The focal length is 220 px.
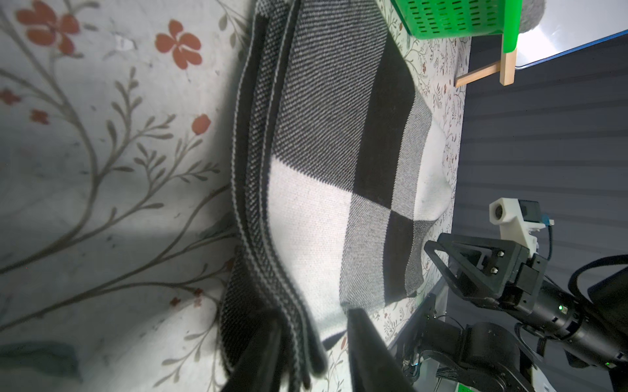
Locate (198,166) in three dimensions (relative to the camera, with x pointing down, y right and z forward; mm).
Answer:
(-12, -52, 99)

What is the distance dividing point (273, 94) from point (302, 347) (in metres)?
0.102

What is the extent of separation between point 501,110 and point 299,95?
0.672 meters

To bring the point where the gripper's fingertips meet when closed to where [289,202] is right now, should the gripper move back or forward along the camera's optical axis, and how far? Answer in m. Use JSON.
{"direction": "forward", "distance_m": 0.018}

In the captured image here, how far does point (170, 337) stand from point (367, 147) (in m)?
0.157

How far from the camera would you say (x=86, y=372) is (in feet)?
0.256

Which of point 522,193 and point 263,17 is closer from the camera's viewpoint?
point 263,17

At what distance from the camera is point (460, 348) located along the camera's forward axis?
348 millimetres

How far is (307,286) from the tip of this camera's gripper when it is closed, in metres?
0.030

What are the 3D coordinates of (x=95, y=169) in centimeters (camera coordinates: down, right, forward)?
(-0.8, -7.4, 7.5)

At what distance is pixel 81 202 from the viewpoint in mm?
73

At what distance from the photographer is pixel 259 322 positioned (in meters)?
0.108

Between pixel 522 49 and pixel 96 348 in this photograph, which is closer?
pixel 96 348

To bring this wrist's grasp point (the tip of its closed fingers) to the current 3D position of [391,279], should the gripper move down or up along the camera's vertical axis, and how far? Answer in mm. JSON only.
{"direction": "down", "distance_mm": 29}

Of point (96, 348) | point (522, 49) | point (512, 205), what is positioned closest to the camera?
point (96, 348)

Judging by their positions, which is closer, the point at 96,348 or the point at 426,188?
the point at 96,348

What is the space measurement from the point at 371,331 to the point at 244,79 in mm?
114

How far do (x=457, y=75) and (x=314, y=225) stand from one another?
51.0cm

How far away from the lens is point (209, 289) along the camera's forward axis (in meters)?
0.109

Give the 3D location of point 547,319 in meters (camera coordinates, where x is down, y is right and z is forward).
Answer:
(0.130, 0.261, 0.245)

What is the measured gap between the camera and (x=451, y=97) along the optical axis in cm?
44.1

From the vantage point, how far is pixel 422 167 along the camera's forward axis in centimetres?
27.3

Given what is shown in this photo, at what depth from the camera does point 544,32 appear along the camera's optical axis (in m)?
0.360

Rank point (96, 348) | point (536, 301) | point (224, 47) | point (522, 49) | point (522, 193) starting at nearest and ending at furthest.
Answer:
point (96, 348)
point (224, 47)
point (536, 301)
point (522, 49)
point (522, 193)

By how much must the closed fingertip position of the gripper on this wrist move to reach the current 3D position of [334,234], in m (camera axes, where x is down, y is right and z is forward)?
(-0.026, 0.014, 0.049)

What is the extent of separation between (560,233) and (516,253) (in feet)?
1.333

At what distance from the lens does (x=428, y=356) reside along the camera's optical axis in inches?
15.54
